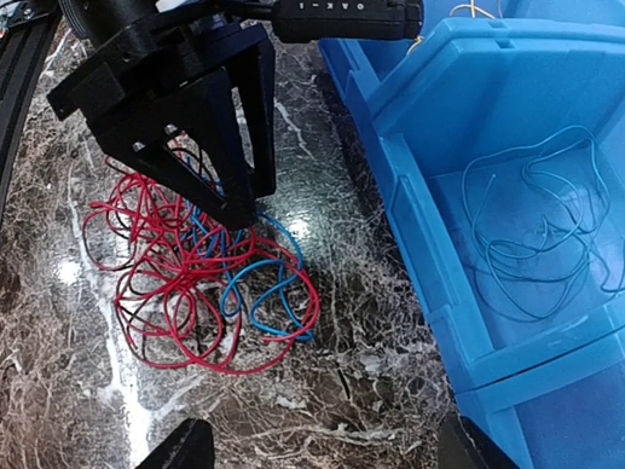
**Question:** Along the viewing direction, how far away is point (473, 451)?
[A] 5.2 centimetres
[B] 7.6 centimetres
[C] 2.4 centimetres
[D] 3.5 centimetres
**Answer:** B

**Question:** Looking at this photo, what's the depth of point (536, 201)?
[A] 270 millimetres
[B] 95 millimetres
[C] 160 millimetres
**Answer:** A

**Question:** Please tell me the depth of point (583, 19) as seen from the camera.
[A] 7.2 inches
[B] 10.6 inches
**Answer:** B

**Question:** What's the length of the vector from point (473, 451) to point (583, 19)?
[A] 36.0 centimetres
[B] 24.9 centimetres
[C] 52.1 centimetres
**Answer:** A

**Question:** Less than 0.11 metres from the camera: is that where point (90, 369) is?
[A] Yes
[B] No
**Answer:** B

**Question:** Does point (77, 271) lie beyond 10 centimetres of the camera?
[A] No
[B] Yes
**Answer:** B

